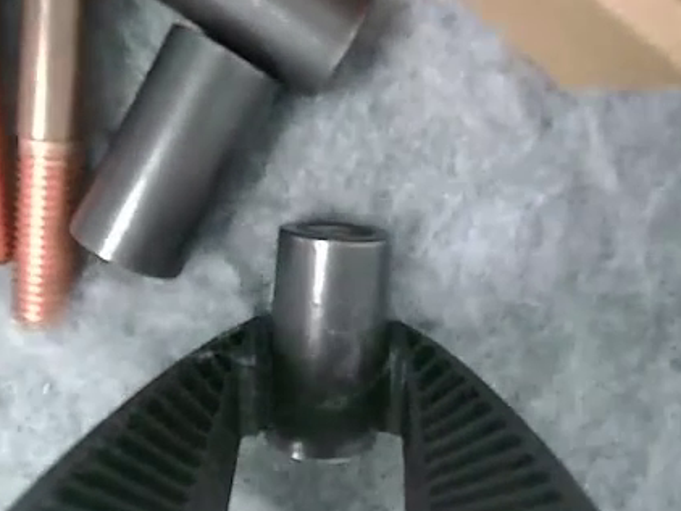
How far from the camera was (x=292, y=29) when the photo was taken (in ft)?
0.32

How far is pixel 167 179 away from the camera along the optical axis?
10.2 centimetres

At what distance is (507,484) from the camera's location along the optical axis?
0.293 ft

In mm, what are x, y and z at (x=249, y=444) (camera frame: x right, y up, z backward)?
(-15, -31, -121)

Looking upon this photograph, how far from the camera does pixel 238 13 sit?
9.8 cm

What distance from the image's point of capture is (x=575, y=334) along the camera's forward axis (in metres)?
0.12

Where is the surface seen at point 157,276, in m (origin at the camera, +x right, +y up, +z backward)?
(-0.027, -0.003, -0.106)

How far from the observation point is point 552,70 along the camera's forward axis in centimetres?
11.1

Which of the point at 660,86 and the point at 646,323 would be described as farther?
the point at 646,323

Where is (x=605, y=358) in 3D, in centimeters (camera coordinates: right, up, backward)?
(4.5, -1.7, -12.3)

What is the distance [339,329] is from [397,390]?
0.01 meters

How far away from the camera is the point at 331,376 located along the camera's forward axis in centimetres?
10.7

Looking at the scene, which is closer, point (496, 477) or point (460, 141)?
point (496, 477)

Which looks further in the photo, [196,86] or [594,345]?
[594,345]

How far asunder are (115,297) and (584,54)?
0.08 metres

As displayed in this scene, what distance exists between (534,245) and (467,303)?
0.01 m

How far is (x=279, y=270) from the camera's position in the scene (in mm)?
109

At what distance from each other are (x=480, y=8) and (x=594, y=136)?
2.9 centimetres

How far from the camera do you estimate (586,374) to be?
0.405 ft

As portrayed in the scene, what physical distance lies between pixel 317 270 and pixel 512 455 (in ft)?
0.12
